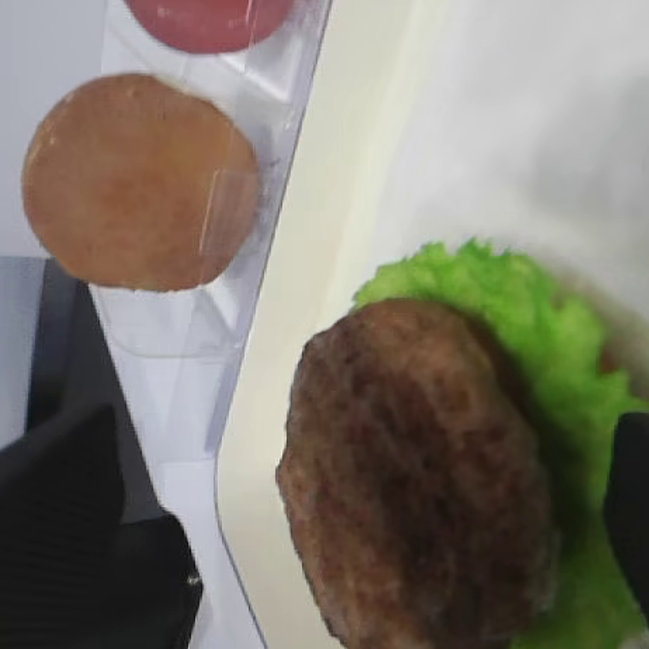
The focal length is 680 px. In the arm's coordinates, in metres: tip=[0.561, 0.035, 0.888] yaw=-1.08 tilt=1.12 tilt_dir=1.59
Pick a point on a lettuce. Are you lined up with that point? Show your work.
Lettuce: at (549, 333)
Going straight down, the gripper lands at: (479, 433)
Gap right in the image ~ 0.002 m
Gap up in the image ~ 0.019 m
Image right, in the arm's axes = (cos(yaw), sin(yaw)) = (cos(-1.08), sin(-1.08)) = (0.471, -0.882)
Image up, in the arm's axes = (-sin(yaw), cos(yaw)) = (0.882, 0.471)
Move = gap right * image right + gap up * image up = 0.002 * (0.471, -0.882) + 0.019 * (0.882, 0.471) = (0.018, 0.007) m
Target = tip + move = (0.561, 0.035) + (0.018, 0.007) = (0.579, 0.042) m
Length of the move = sqrt(0.018**2 + 0.007**2) = 0.019 m
Lined up (within 0.02 m)? 0.019 < 0.02, so yes
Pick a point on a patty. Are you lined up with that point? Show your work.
Patty: at (413, 483)
Going straight down, the gripper lands at: (479, 433)
Gap right in the image ~ -0.016 m
Gap up in the image ~ -0.012 m
Image right, in the arm's axes = (cos(yaw), sin(yaw)) = (cos(-1.08), sin(-1.08)) = (0.471, -0.882)
Image up, in the arm's axes = (-sin(yaw), cos(yaw)) = (0.882, 0.471)
Move = gap right * image right + gap up * image up = -0.016 * (0.471, -0.882) + (-0.012) * (0.882, 0.471) = (-0.018, 0.008) m
Target = tip + move = (0.561, 0.035) + (-0.018, 0.008) = (0.543, 0.043) m
Length of the move = sqrt((-0.018)**2 + 0.008**2) = 0.01970 m
Lined up (within 0.02 m)? 0.01970 < 0.02, so yes
